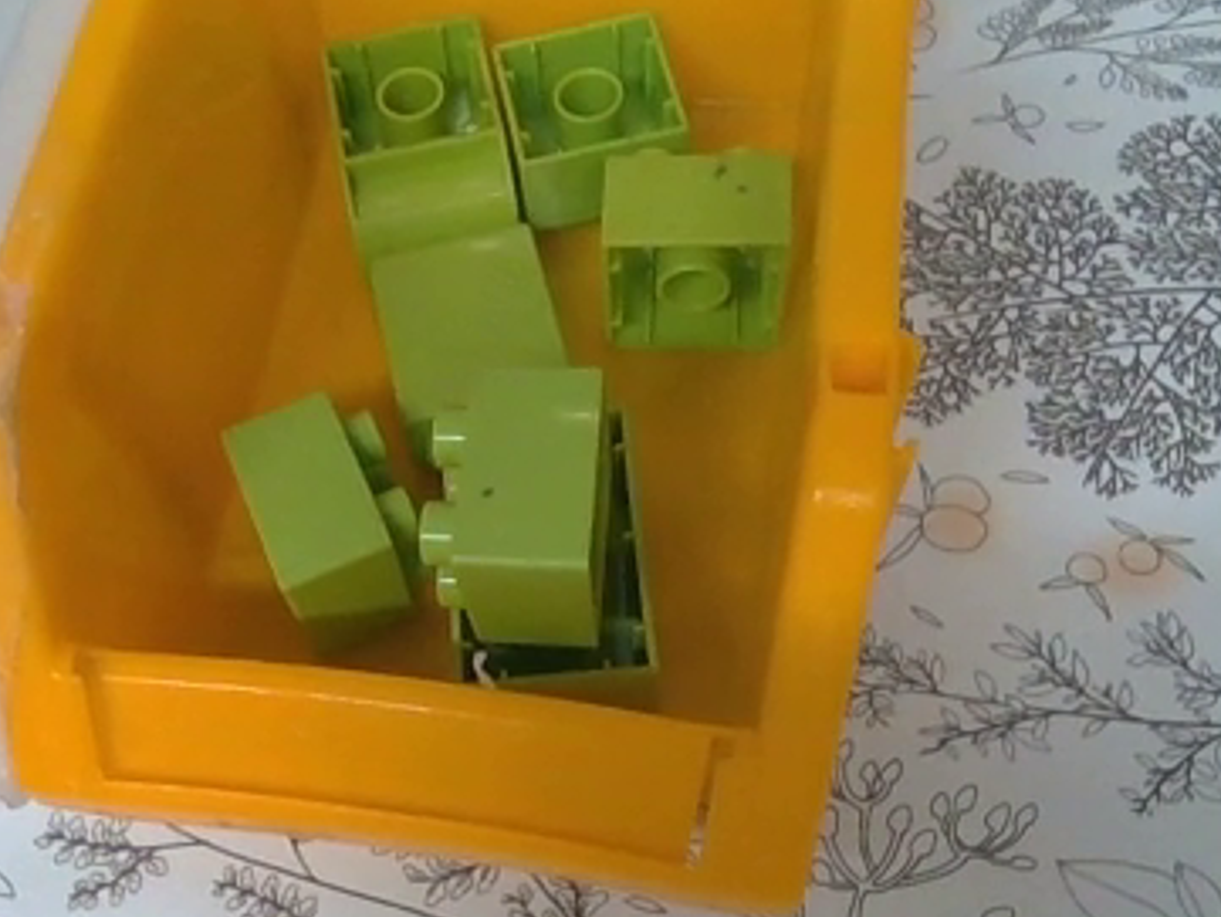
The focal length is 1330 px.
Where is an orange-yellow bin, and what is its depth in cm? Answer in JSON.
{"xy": [180, 282], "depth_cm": 21.8}
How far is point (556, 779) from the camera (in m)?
0.184
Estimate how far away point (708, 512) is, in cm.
23.6
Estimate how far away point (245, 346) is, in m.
0.246
